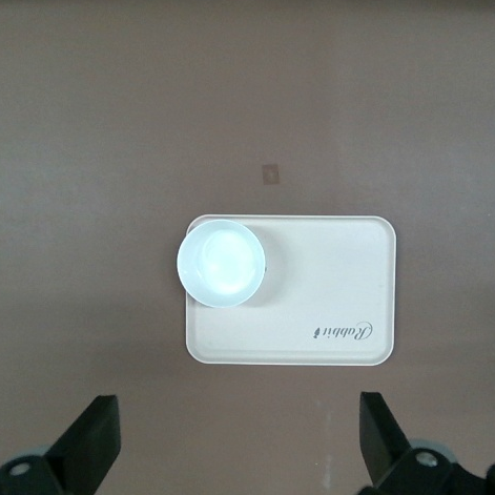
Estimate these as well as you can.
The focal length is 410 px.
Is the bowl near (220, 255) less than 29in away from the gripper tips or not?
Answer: yes
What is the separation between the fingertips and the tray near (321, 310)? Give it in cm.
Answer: 44.8cm
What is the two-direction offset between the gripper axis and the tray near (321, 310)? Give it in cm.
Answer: right by 8.9cm, then down by 6.9cm
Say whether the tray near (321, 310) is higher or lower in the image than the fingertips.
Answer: higher
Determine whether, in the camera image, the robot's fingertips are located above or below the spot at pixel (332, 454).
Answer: above
